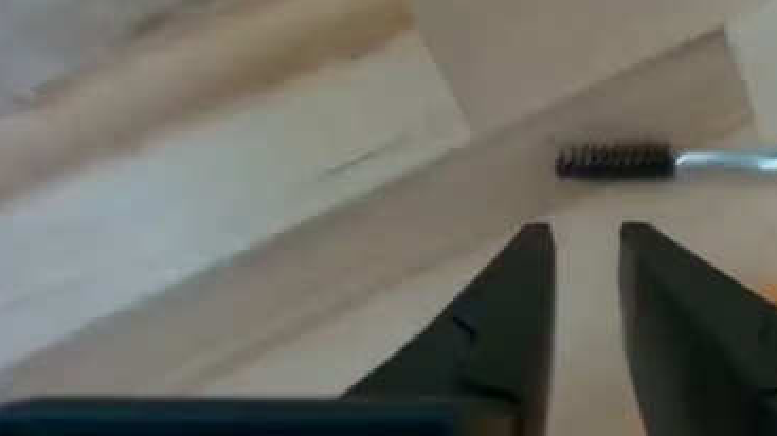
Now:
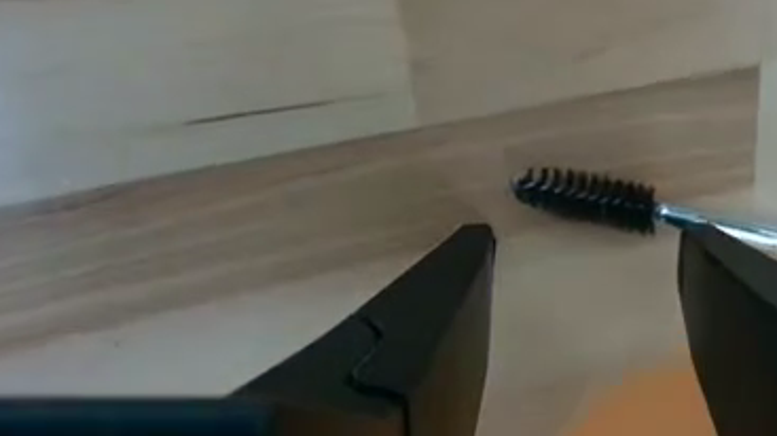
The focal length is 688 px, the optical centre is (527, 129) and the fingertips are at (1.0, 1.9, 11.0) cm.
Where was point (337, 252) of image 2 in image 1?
[447, 246]
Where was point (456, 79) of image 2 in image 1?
[494, 96]
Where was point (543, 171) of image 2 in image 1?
[572, 151]
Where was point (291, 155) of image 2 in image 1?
[395, 181]
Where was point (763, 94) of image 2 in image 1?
[735, 48]
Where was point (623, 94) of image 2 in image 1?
[622, 75]
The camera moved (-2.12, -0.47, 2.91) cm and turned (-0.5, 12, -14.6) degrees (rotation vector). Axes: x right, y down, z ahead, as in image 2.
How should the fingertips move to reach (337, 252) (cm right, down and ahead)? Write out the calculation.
In image 1: (447, 246)
Lens distortion: small
With the camera's turn undone = (447, 246) rotated by (0.5, -12, 14.6) degrees = (269, 202)
Shift in x = 269 - 337 = -68 px
Pixels from centre = 269 - 527 = -258 px
Depth = (focal length * move right - pixels from centre * move ahead) / shift = (688 * (-2.12) - (-258) * 2.91) / (-68) = (-1458.56 - (-750.78)) / (-68) = -707.78 / (-68) = 10.4 cm
Right of the camera = (x - centre x) * depth / focal length = (337 - 527) * 10.4 / 688 = -2.9 cm
Down from the camera = (y - centre y) * depth / focal length = (252 - 129) * 10.4 / 688 = 1.9 cm
Offset = (right, down, depth) - fingertips = (-2.9, 1.9, 10.4) - (1.0, 1.9, 11.0) = (-3.9, 0.0, -0.6) cm
Between the fingers? maybe
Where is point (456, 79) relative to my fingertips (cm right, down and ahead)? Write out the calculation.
In image 1: (494, 96)
Lens distortion: small
With the camera's turn undone = (494, 96) rotated by (0.5, -12, 14.6) degrees = (358, 63)
Shift in x = 358 - 456 = -98 px
Pixels from centre = 358 - 527 = -169 px
Depth = (focal length * move right - pixels from centre * move ahead) / shift = (688 * (-2.12) - (-169) * 2.91) / (-98) = (-1458.56 - (-491.79)) / (-98) = -966.77 / (-98) = 9.9 cm
Right of the camera = (x - centre x) * depth / focal length = (456 - 527) * 9.9 / 688 = -1.0 cm
Down from the camera = (y - centre y) * depth / focal length = (79 - 129) * 9.9 / 688 = -0.7 cm
Offset = (right, down, depth) - fingertips = (-1.0, -0.7, 9.9) - (1.0, 1.9, 11.0) = (-2.0, -2.6, -1.1) cm
Between the fingers? no
